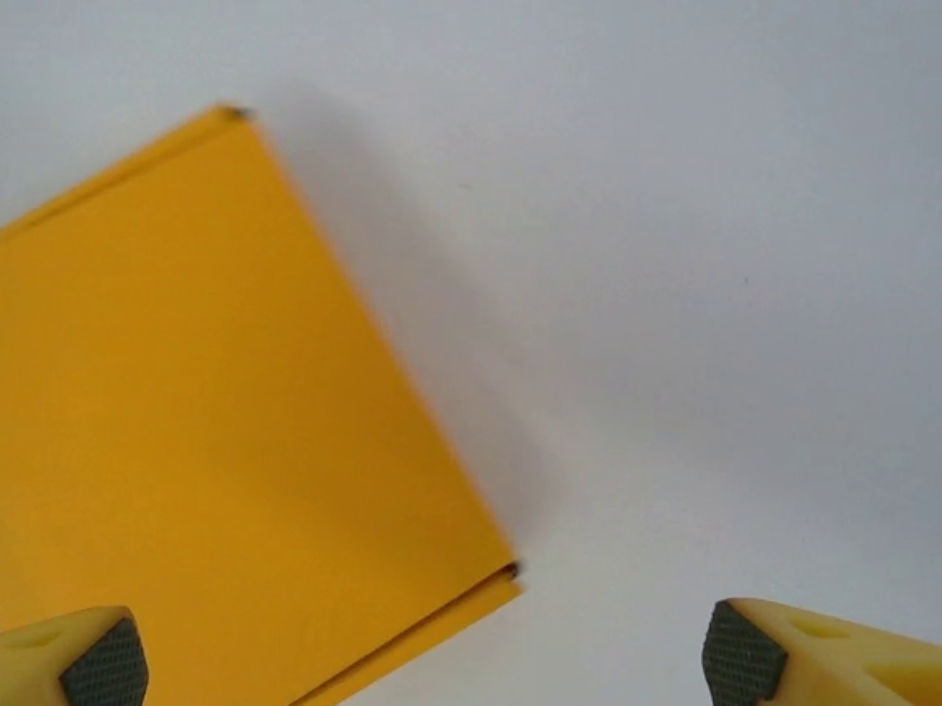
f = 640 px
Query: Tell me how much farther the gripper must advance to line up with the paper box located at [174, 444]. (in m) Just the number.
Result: 0.069
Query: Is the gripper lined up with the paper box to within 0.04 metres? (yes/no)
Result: no
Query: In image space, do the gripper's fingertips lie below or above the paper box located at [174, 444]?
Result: below
